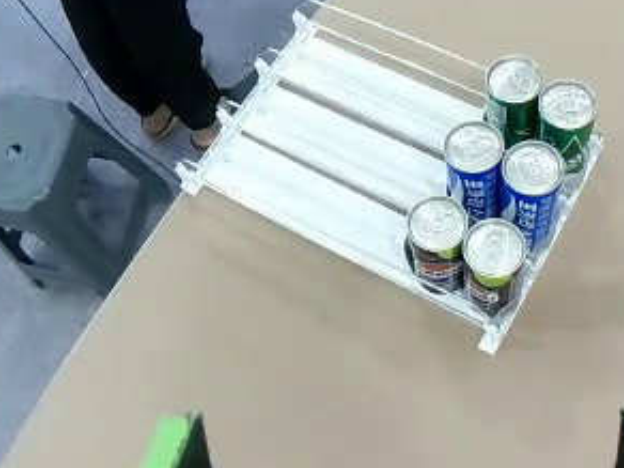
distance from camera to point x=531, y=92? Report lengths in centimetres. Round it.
around 64cm
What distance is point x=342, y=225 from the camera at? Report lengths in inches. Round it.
around 31in
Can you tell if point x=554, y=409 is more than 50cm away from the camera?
yes
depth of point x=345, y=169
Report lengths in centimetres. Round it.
around 80cm
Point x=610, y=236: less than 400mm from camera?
no
